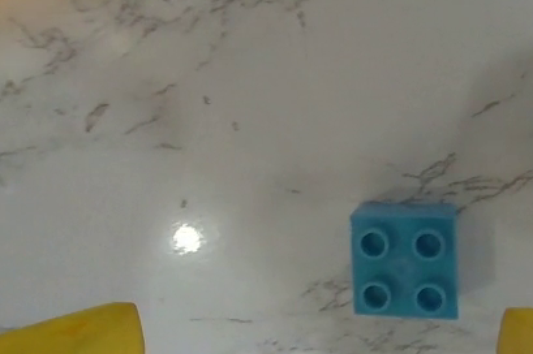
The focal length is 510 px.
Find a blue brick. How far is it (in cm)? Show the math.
Location: (403, 242)
Edge pixels: (352, 260), (456, 260)
Size in pixels = 456 − 352 = 104 px
True size ≈ 3.1 cm
Distance from the camera = focal length × true size ÷ size in pixels = 510 × 3.1 ÷ 104 = 15.2 cm
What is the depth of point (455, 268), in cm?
15.0
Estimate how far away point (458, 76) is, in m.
0.164
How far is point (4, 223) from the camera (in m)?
0.217
